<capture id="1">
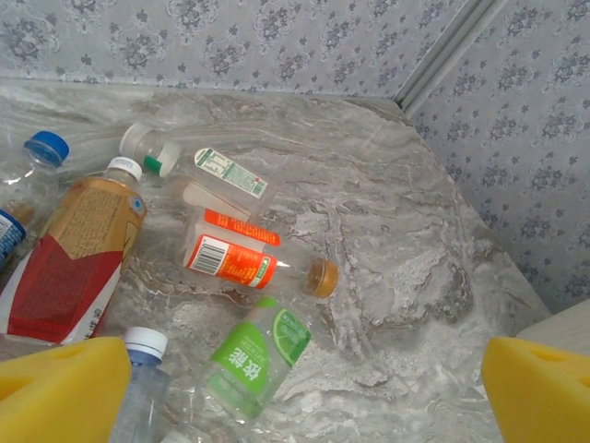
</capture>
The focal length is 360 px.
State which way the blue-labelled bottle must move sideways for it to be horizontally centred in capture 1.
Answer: right
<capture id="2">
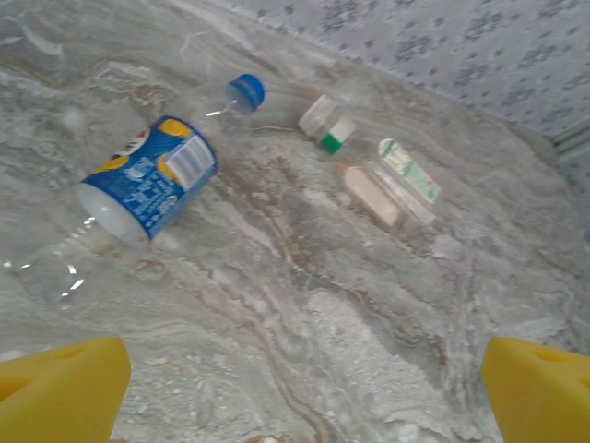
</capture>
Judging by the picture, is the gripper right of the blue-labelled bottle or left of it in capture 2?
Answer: right
